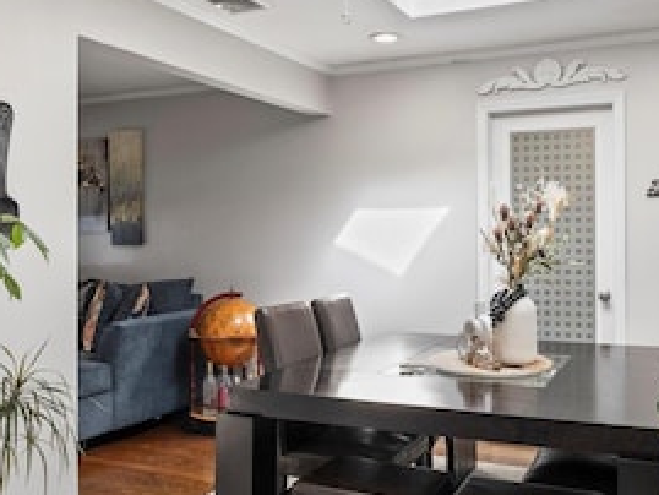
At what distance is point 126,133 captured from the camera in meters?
5.79

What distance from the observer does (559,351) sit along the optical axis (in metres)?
2.81

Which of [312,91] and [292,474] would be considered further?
[312,91]

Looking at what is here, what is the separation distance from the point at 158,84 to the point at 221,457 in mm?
3757

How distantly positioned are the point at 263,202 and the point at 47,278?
240 cm

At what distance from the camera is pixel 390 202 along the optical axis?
459cm

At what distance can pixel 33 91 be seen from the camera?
2.83 m

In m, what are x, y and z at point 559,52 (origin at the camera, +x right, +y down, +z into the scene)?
(1.39, -1.17, 3.94)

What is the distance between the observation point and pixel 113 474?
12.7 ft

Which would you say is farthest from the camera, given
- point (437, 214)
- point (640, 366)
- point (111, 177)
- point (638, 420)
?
point (111, 177)

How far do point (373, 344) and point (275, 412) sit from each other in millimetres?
1028

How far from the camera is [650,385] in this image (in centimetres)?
212

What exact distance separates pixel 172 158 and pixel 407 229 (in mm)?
2084

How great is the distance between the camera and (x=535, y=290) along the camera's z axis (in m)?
4.11

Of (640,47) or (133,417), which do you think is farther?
(133,417)

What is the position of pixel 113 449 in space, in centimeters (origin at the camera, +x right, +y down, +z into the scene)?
(-124, 120, 433)

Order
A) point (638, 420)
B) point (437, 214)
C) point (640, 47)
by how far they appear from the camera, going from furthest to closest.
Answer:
point (437, 214) > point (640, 47) > point (638, 420)

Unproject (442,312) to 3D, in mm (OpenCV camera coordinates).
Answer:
(753, 423, 4407)

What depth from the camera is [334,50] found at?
4288 millimetres

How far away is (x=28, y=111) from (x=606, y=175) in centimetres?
296

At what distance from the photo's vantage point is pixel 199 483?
3637 millimetres

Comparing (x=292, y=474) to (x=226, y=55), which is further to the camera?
(x=226, y=55)

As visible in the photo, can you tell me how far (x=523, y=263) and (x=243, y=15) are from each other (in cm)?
208
